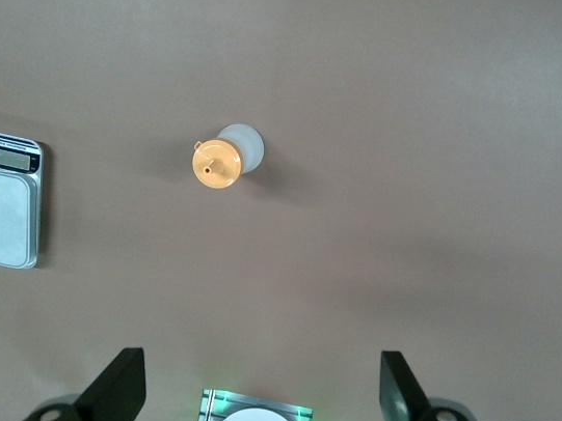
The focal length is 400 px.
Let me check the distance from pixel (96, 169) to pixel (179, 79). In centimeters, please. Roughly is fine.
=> 19 centimeters
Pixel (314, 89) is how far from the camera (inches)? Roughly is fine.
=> 22 inches
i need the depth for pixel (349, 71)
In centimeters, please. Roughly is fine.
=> 55 centimeters
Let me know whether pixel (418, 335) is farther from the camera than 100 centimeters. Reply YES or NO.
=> NO
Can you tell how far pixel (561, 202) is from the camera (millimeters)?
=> 577 millimeters
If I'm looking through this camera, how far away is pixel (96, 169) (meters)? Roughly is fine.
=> 0.61 meters
